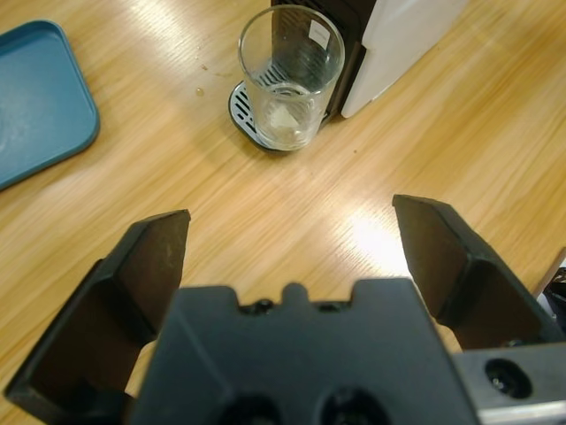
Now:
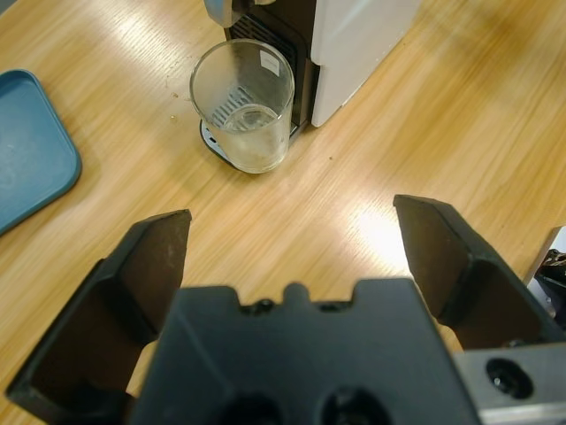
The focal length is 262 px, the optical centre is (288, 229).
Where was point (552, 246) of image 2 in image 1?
[562, 264]
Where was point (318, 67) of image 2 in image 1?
[364, 52]
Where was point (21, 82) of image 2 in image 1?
[46, 34]
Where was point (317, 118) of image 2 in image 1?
[348, 107]
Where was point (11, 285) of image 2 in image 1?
[11, 241]
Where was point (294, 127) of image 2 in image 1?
[325, 113]
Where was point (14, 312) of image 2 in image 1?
[10, 270]
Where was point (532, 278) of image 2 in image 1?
[541, 293]
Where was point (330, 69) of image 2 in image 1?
[375, 55]
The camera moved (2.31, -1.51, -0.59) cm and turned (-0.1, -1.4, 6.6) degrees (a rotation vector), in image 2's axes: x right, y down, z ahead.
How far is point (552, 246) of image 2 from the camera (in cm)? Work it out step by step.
In image 1: (562, 264)
Lens distortion: too large to triangulate
Depth by eye ≈ 27.0 cm
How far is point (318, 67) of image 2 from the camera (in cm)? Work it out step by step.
In image 1: (364, 52)
Lens distortion: small
Without the rotation = (364, 52) rotated by (0.1, 1.4, -6.6) degrees = (350, 42)
Disparity in x = 350 - 318 = 32 px
Pixels from centre = 350 - 288 = 62 px
Depth = (focal length * move right - pixels from centre * move ahead) / disparity = (262 * 2.31 - 62 * (-0.59)) / 32 = (605.22 - (-36.58)) / 32 = 641.8 / 32 = 20.1 cm
